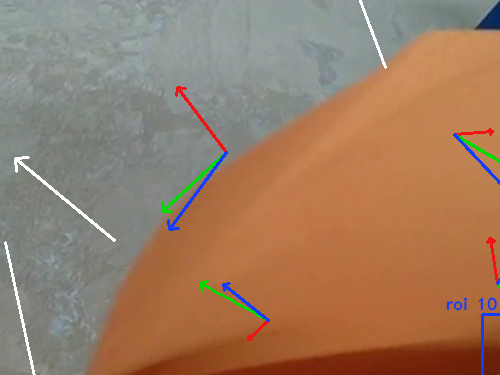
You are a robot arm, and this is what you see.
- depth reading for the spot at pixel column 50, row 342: 9 in
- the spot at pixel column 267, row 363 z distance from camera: 4 in
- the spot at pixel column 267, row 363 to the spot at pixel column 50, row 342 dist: 7 in
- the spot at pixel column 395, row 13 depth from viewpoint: 19 in
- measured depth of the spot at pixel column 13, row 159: 11 in
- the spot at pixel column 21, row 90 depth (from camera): 12 in
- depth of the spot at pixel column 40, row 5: 14 in
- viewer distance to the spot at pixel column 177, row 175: 12 in
